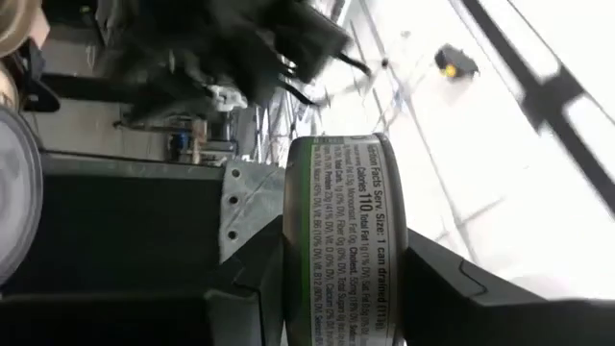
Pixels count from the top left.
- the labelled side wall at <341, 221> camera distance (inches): 3.3
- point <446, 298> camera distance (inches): 2.5
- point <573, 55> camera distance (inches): 42.6
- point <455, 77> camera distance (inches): 96.9
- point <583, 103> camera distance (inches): 38.6
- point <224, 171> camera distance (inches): 57.1
